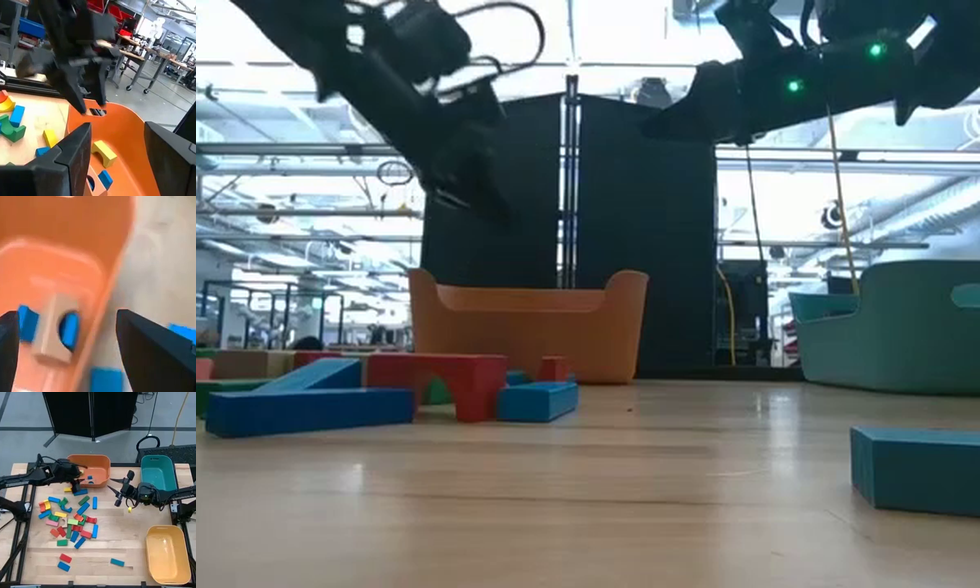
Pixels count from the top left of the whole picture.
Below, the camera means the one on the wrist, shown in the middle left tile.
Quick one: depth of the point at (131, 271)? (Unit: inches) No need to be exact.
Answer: It's about 12 inches away.
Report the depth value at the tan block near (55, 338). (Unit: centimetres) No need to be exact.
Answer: Roughly 24 centimetres.
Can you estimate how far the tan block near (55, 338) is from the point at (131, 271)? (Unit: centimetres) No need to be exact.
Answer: About 12 centimetres apart.
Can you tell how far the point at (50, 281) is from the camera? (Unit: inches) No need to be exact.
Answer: 12 inches, roughly.
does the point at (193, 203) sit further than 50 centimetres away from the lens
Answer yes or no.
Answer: no
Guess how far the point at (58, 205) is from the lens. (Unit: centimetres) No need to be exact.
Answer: Roughly 28 centimetres.
